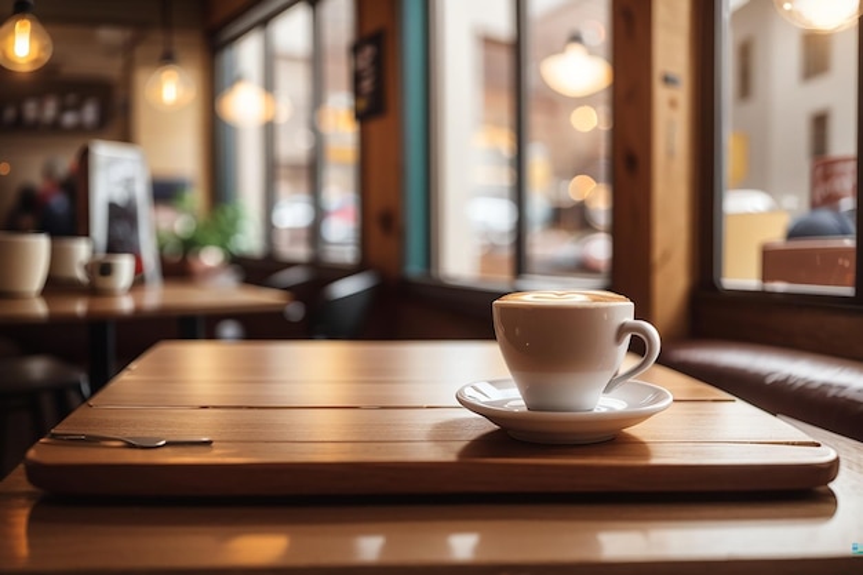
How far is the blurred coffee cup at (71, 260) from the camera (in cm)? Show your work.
Opposite edges: (70, 236), (70, 282)
Real size parallel to the image plane ≈ 15.5 cm
Apparent size = 282 − 236 = 46 px
Focal length ≈ 860 px
Distance = focal length × real size / apparent size = 860 × 15.5 / 46 = 289.8 cm
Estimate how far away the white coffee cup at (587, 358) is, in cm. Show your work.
Opposite edges: (498, 343), (661, 343)
Real size parallel to the image plane ≈ 15.4 cm
Apparent size = 661 − 498 = 163 px
Distance = focal length × real size / apparent size = 860 × 15.4 / 163 = 81.3 cm
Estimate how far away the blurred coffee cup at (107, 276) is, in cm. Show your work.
Opposite edges: (85, 268), (135, 268)
Real size parallel to the image plane ≈ 15.8 cm
Apparent size = 135 − 85 = 50 px
Distance = focal length × real size / apparent size = 860 × 15.8 / 50 = 271.8 cm
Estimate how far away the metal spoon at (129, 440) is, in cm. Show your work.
Opposite edges: (48, 438), (210, 444)
Real size parallel to the image plane ≈ 15.1 cm
Apparent size = √((210 − 48)² + (444 − 438)²) = 162 px
Distance = focal length × real size / apparent size = 860 × 15.1 / 162 = 80.2 cm
